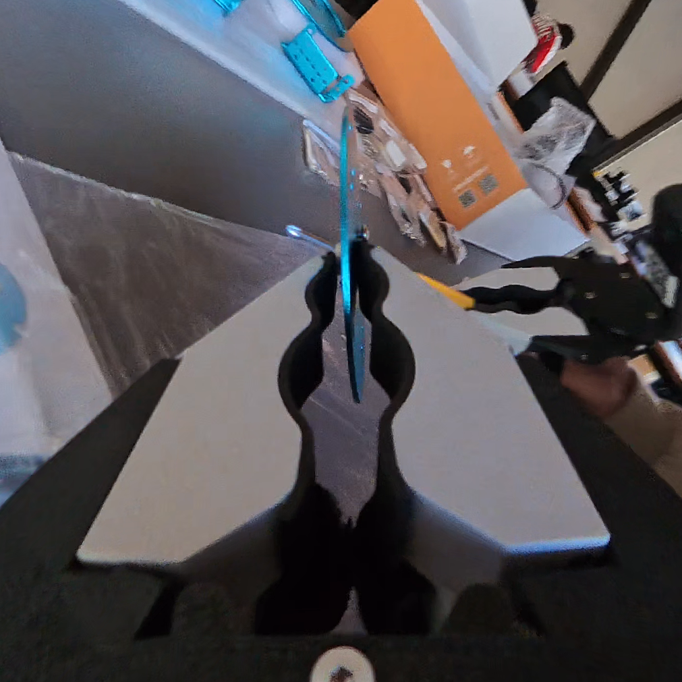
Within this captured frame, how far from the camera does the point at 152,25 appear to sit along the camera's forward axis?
0.290m

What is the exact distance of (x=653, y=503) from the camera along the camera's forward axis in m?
0.071

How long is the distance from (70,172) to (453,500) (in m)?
0.190

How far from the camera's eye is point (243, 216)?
10.69 inches

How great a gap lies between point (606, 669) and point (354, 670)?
0.077ft

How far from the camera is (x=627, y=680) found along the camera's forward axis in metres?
0.052

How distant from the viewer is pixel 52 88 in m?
0.211

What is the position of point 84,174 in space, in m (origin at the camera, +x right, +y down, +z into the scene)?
(-0.096, -0.064, 0.204)

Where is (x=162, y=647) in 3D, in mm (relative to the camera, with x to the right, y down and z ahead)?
(-17, 29, 55)

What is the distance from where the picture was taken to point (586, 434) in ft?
0.266

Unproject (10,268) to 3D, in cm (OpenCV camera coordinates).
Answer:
(-9.8, -2.3, 16.4)

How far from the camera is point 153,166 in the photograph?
0.235 meters

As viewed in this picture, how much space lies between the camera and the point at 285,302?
0.110m

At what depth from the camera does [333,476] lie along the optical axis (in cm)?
23.3
